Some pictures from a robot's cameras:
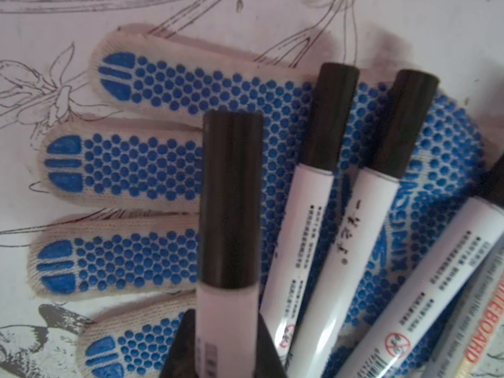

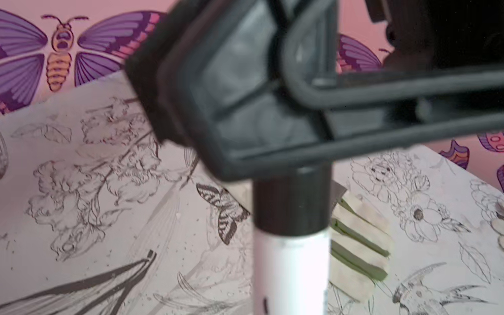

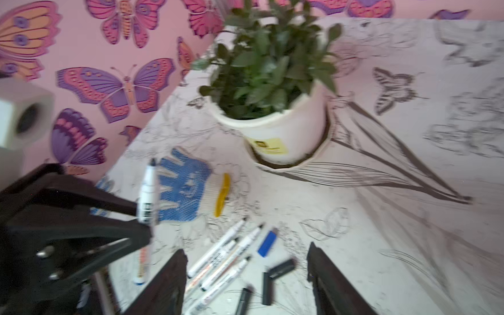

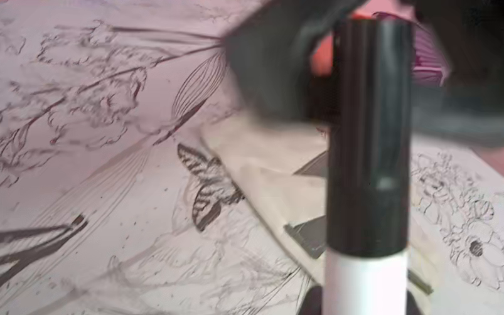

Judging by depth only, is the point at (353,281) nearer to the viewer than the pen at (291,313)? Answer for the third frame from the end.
no

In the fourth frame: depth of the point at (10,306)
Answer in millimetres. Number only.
304

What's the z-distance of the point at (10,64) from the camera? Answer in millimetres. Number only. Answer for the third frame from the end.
464

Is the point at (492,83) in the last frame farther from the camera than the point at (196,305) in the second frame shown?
no

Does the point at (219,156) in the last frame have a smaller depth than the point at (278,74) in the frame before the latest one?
no

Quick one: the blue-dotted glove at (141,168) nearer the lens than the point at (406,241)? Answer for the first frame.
yes

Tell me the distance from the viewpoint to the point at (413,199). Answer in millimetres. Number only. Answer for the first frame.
127

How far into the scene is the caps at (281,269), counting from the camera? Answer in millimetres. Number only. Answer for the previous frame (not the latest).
266

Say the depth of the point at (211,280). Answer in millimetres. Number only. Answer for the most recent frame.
344

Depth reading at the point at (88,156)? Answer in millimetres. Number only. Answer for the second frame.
455

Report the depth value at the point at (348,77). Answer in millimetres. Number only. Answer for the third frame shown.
359

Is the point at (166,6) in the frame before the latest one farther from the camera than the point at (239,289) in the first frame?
yes

